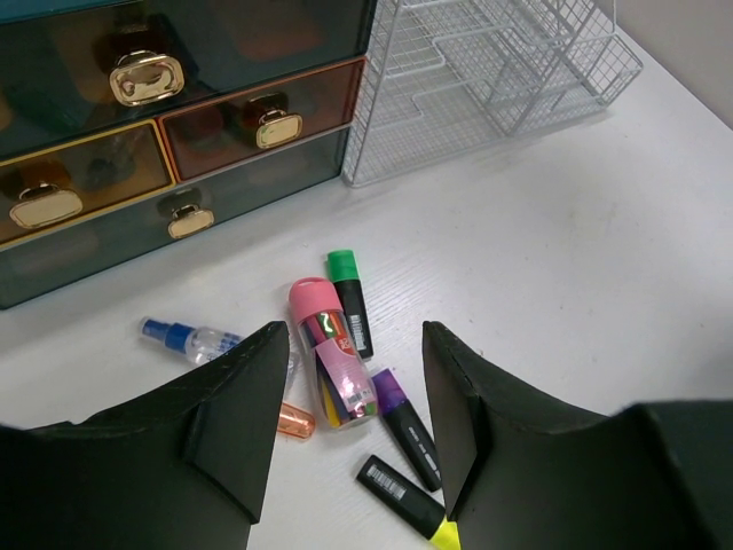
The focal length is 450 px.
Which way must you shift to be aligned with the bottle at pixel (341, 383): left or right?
Left.
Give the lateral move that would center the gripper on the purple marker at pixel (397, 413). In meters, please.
Right 0.03 meters.
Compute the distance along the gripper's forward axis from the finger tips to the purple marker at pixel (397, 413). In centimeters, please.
7 centimeters.
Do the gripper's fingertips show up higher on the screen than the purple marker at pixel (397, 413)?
Yes.
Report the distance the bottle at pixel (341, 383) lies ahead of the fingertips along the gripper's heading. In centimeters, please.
8 centimeters.
